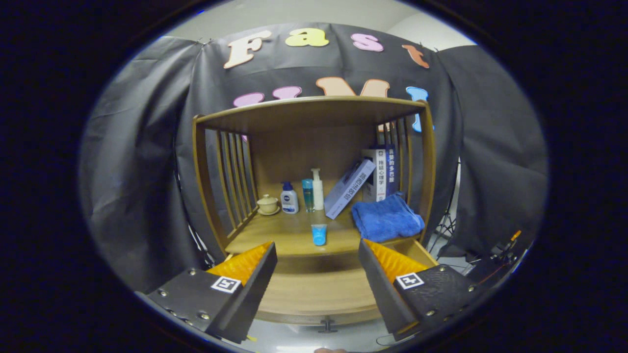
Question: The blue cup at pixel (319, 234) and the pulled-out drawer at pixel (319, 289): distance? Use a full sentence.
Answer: distance from the blue cup at pixel (319, 234) to the pulled-out drawer at pixel (319, 289) is roughly 17.6cm

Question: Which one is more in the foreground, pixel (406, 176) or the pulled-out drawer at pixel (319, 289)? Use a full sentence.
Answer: Of pixel (406, 176) and the pulled-out drawer at pixel (319, 289), the lower depth value goes to the pulled-out drawer at pixel (319, 289).

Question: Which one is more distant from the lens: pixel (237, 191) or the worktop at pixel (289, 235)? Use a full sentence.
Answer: From the camera's viewpoint, the farther of pixel (237, 191) and the worktop at pixel (289, 235) is pixel (237, 191).

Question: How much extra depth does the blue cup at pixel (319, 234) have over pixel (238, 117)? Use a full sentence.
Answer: Depth-wise, the blue cup at pixel (319, 234) exceeds pixel (238, 117) by 7.4cm.

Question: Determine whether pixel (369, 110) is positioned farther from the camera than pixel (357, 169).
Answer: No

